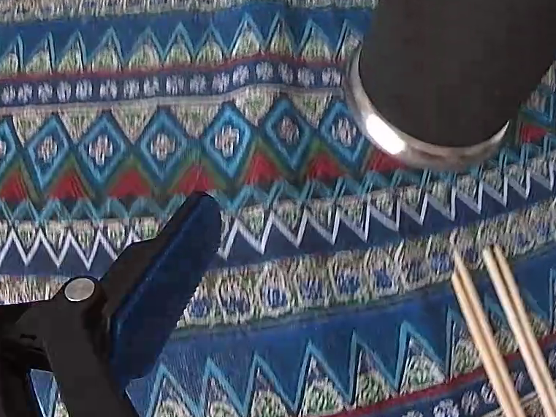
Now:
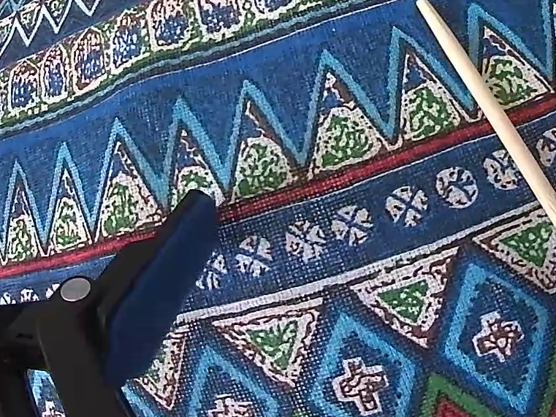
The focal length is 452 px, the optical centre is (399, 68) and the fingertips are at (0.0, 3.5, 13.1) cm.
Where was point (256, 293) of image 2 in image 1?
out of view
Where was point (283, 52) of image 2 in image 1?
[282, 339]
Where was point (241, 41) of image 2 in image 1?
[252, 327]
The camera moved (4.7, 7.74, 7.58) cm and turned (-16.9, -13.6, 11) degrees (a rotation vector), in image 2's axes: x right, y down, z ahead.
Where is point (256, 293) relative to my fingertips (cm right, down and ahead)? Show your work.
Same point in image 1: out of view, so can't triangulate
Estimated depth ~ 10.5 cm
Right of the camera ~ -3.8 cm
Down from the camera ~ 6.0 cm
From the fingertips = (right, down, depth) - fingertips = (-3.8, 6.0, 10.5) - (0.0, 3.5, 13.1) = (-3.8, 2.5, -2.6) cm
Between the fingers? maybe
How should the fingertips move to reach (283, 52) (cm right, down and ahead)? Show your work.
Same point in image 1: (282, 339)
Lens distortion: too large to triangulate
Estimated depth ~ 13.6 cm
Right of the camera = (x - centre x) * depth / focal length = (283 - 399) * 13.6 / 452 = -3.5 cm
Down from the camera = (y - centre y) * depth / focal length = (52 - 68) * 13.6 / 452 = -0.5 cm
From the fingertips = (right, down, depth) - fingertips = (-3.5, -0.5, 13.6) - (0.0, 3.5, 13.1) = (-3.5, -4.0, 0.5) cm
Between the fingers? no
